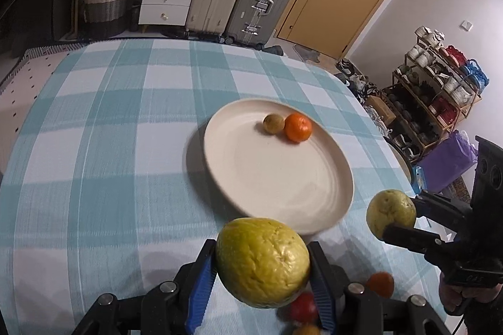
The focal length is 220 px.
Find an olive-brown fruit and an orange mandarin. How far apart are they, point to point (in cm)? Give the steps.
Olive-brown fruit: at (273, 123), depth ≈ 30.9 cm
Orange mandarin: at (297, 128), depth ≈ 31.5 cm
Difference across the image ≈ 3.6 cm
Depth difference = 31.5 - 30.9 = 0.6 cm
Total distance = sqrt(difference across the image^2 + depth difference^2) = sqrt(3.6^2 + 0.6^2) = 3.6 cm
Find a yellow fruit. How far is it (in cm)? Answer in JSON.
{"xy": [263, 262], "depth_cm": 9.8}
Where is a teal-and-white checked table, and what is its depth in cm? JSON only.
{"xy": [97, 165], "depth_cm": 19.8}
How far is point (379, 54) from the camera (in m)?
2.015
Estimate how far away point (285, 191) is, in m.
0.281
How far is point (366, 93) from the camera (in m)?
1.903
